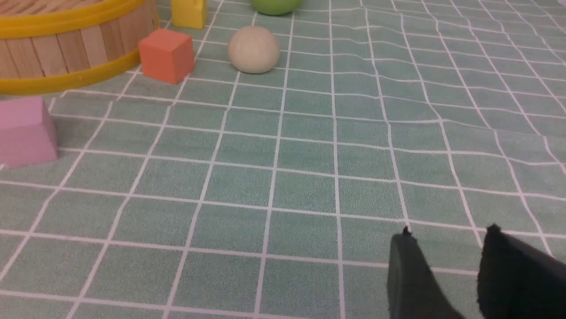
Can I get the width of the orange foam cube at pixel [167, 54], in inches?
It measures about 2 inches.
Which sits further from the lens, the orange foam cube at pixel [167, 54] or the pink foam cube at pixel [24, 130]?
The orange foam cube is further.
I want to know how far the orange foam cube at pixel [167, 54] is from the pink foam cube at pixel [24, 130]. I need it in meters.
roughly 0.14 meters
